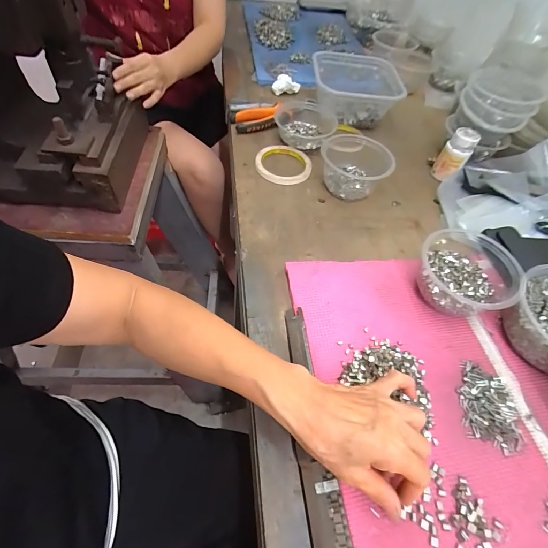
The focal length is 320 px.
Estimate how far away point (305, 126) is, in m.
0.59
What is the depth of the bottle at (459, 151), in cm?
56.2
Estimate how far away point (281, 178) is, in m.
0.56
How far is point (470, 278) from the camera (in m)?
0.38
